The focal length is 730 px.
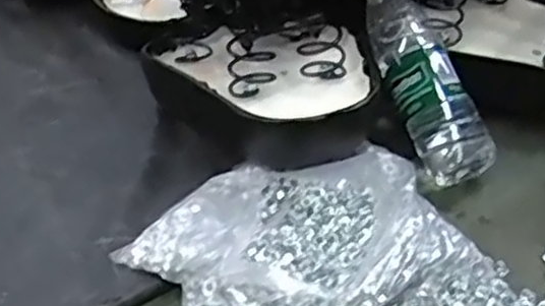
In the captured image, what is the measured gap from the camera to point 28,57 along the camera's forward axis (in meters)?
0.880

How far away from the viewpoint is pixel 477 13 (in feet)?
2.590

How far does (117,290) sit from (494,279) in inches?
11.46

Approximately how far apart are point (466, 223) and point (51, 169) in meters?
0.384

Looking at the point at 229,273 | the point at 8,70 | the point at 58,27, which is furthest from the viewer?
the point at 58,27

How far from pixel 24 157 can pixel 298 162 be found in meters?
0.271

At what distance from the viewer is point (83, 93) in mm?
808

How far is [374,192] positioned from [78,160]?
0.288 m

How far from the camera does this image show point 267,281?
51.5 centimetres

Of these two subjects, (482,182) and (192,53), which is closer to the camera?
(482,182)

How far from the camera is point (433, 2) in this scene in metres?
0.735

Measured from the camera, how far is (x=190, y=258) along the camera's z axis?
536 mm

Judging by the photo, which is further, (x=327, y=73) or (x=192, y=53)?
(x=192, y=53)

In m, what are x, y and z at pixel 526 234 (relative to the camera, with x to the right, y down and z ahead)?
(0.216, 0.069, 0.616)

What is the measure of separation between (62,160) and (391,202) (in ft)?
1.050

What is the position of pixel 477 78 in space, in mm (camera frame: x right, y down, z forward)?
(212, -77, 741)

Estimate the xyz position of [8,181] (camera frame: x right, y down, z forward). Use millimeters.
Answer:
(-241, 25, 685)

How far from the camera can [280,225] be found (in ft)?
1.998

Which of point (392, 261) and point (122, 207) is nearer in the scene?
point (392, 261)

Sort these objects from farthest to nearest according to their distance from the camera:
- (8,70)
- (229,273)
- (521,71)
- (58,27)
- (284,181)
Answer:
(58,27) → (8,70) → (521,71) → (284,181) → (229,273)

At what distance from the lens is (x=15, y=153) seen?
0.720 metres

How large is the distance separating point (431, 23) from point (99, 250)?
1.332 ft

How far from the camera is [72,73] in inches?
33.23
